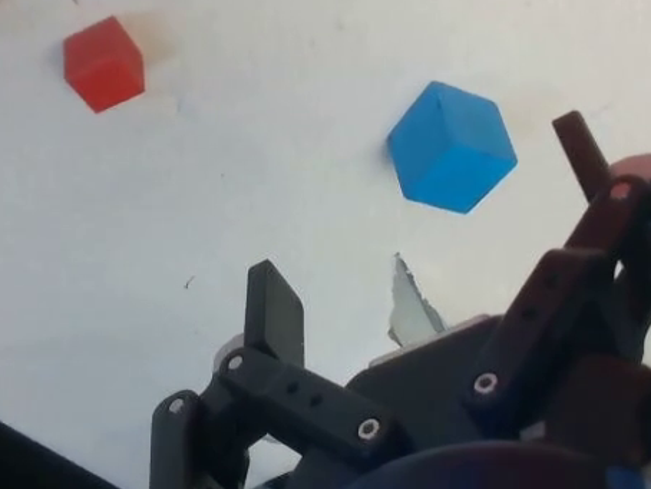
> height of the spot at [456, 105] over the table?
About 0.6 inches
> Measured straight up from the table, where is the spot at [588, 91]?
About 0.0 inches
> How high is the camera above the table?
About 14.4 inches
